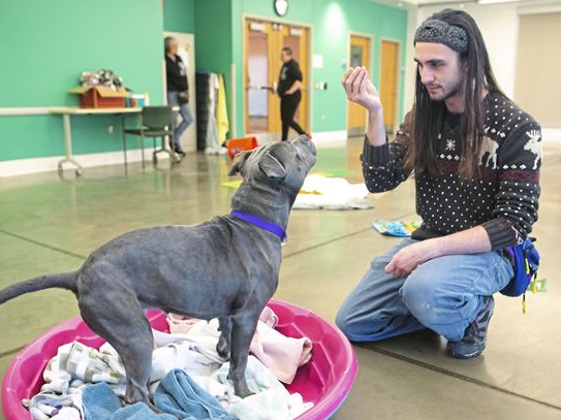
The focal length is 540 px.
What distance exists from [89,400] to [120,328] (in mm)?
332

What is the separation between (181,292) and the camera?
1.38 m

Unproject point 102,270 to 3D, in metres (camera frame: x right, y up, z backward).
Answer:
(-0.43, -0.15, -1.30)

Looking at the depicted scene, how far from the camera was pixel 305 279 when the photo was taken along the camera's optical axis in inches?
113

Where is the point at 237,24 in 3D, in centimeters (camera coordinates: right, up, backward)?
(-74, 319, -931)

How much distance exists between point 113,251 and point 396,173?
120 cm

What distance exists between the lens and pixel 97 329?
1.34m

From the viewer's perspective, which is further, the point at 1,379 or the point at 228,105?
the point at 228,105

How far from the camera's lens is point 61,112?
6.73m

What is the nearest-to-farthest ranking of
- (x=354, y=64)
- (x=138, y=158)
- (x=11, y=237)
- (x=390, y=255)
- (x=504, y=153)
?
1. (x=504, y=153)
2. (x=390, y=255)
3. (x=11, y=237)
4. (x=138, y=158)
5. (x=354, y=64)

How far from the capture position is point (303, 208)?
468 cm

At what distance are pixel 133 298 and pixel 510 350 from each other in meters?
1.49

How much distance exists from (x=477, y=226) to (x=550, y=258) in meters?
1.74

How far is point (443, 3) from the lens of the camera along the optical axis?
13.4 metres

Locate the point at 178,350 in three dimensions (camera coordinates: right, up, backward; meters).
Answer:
(-0.34, -0.46, -1.78)

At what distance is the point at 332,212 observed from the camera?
4575mm

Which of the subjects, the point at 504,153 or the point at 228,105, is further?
the point at 228,105

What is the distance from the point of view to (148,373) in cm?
142

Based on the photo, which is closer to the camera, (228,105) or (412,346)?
(412,346)

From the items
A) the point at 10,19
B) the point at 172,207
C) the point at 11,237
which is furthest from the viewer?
the point at 10,19

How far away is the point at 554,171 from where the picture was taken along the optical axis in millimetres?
7085

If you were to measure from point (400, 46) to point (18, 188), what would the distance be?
11.1 metres

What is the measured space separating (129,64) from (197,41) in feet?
7.45
